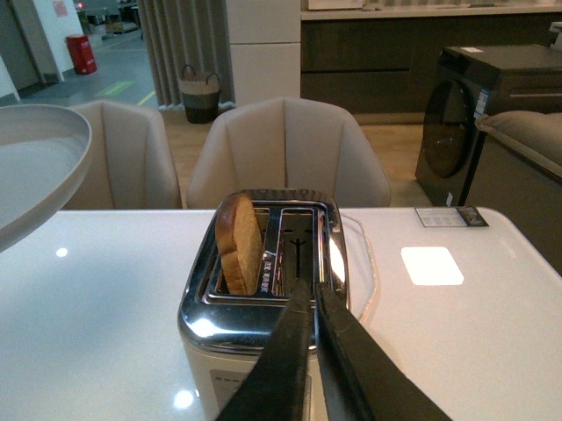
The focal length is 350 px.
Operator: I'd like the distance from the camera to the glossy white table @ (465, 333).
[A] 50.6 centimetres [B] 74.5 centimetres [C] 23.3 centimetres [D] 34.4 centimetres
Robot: A
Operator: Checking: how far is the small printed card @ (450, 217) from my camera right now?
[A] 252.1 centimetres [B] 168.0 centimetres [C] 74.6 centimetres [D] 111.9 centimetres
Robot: C
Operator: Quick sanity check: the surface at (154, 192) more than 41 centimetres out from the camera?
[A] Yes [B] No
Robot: A
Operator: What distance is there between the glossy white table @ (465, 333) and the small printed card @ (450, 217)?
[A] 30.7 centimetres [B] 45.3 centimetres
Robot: A
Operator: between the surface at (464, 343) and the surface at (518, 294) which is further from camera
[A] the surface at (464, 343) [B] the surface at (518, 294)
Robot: B
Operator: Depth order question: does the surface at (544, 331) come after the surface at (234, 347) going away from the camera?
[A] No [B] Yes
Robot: B
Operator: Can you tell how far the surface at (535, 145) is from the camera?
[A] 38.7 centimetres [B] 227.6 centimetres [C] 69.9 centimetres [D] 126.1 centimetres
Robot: D
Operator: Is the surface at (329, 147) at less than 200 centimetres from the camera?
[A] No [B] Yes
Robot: B
